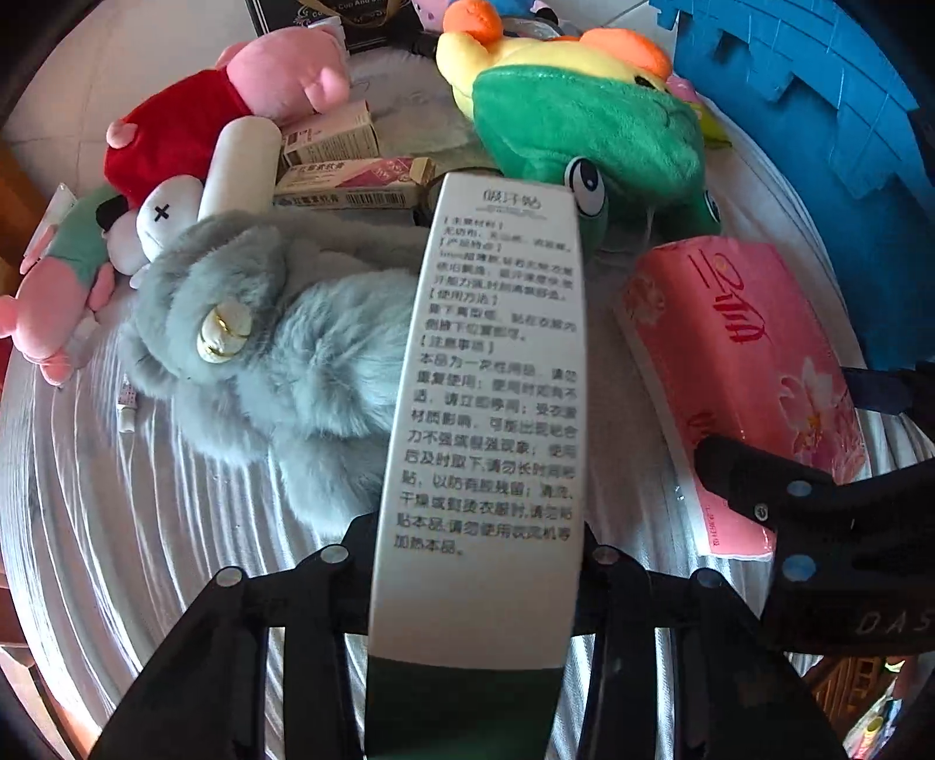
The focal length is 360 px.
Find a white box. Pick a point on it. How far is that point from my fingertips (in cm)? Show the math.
Where the fingertips would meet: pixel (464, 487), depth: about 13.1 cm
White box: pixel (491, 410), depth: about 7.2 cm
Forward = object depth - fingertip depth = 7.2 - 13.1 = -5.9 cm
Right of the fingertips: about 0.6 cm
Down from the fingertips: about -3.2 cm
Distance = sqrt(forward^2 + right^2 + down^2) = sqrt((-5.9)^2 + 0.6^2 + (-3.2)^2) = 6.7 cm
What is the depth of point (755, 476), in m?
0.115
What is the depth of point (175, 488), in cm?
19.7
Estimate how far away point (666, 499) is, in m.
0.177
